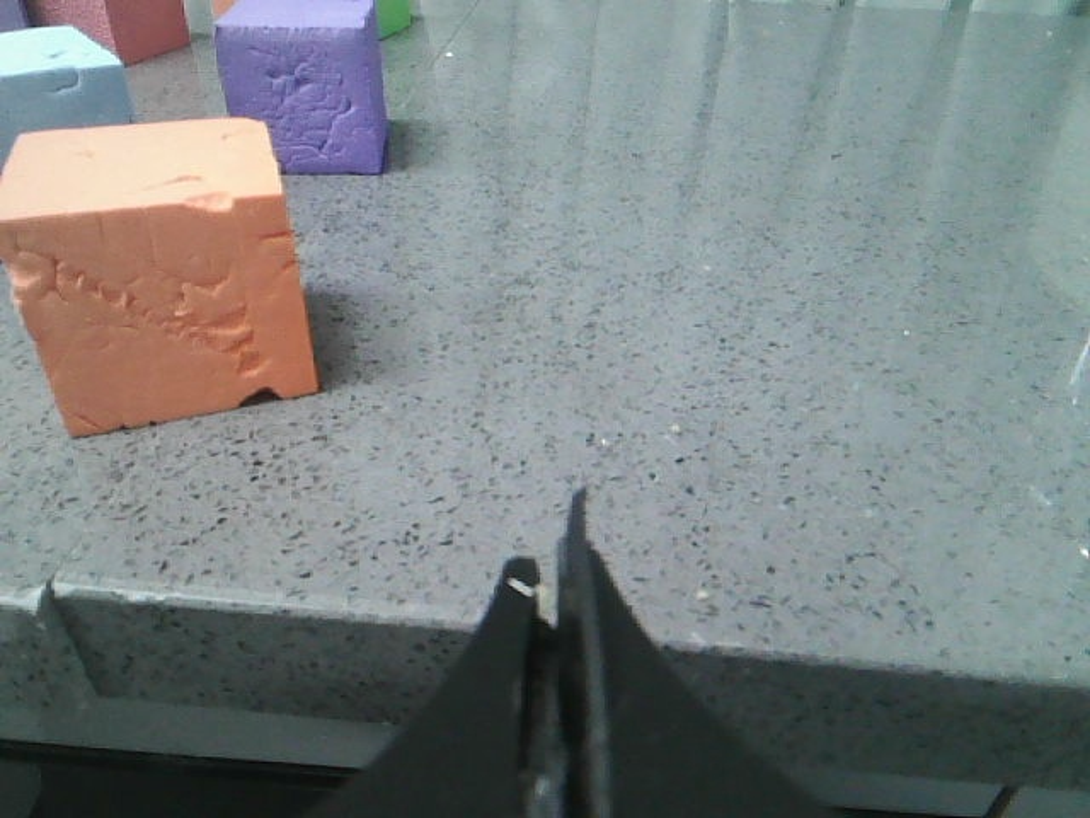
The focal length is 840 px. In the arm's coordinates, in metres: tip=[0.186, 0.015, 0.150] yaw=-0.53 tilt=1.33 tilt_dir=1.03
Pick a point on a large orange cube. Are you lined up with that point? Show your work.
Large orange cube: at (149, 246)
Where the gripper would land if it went straight down: (562, 801)
Gap right in the image ~ -0.092 m
Gap up in the image ~ 0.101 m
Image right, in the arm's axes = (cos(yaw), sin(yaw)) = (cos(-0.53), sin(-0.53)) = (0.863, -0.506)
Image up, in the arm's axes = (-sin(yaw), cos(yaw)) = (0.506, 0.863)
Move = gap right * image right + gap up * image up = -0.092 * (0.863, -0.506) + 0.101 * (0.506, 0.863) = (-0.028, 0.134) m
New position = tip + move = (0.186, 0.015) + (-0.028, 0.134) = (0.158, 0.149) m
Length of the move = sqrt((-0.028)**2 + 0.134**2) = 0.137 m
Lined up (within 0.02 m)? 0.137 >= 0.02, so no
